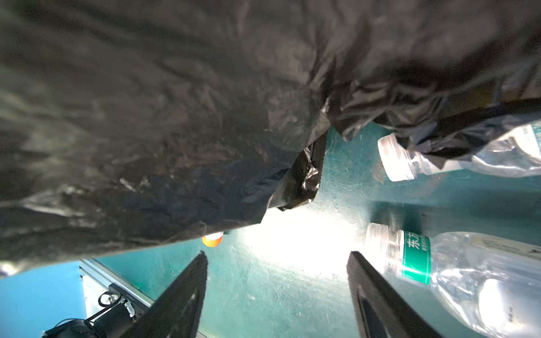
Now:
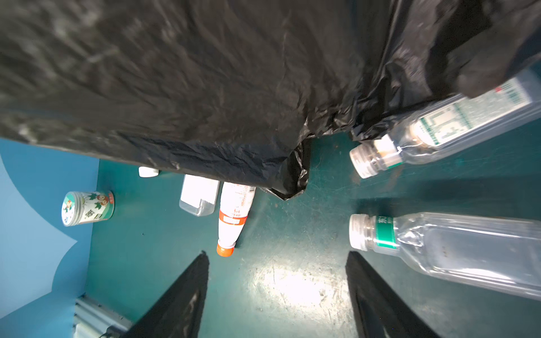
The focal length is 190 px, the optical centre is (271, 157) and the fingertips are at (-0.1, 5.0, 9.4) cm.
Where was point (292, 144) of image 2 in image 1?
[297, 147]
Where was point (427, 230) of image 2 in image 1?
[487, 278]
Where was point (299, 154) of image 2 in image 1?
[309, 148]
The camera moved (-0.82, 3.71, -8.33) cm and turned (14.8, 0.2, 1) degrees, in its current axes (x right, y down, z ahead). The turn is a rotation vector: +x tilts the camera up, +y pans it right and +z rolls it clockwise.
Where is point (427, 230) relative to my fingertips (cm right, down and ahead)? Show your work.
Match in image 1: (487, 278)
Lens distortion: small
With the camera's turn undone = (487, 278) rotated by (-14.8, -0.2, -1) degrees = (540, 357)
Parallax in y = 357 - 230 = 127 px
Pixels from centre = 357 - 157 = 200 px
Depth = (focal length × move down - pixels from centre × move ahead) / parallax = (190 × 3.71 - 200 × (-8.33)) / 127 = (704.9 - (-1666)) / 127 = 2370.9 / 127 = 18.7 cm
Right of the camera ≈ 15.4 cm
Down from the camera ≈ 6.8 cm
Offset = (right, down, depth) - fingertips = (15.4, 6.8, 18.7) - (-0.1, 5.0, 9.4) = (15.5, 1.8, 9.3) cm
Would the fingertips close on that exact spot? no
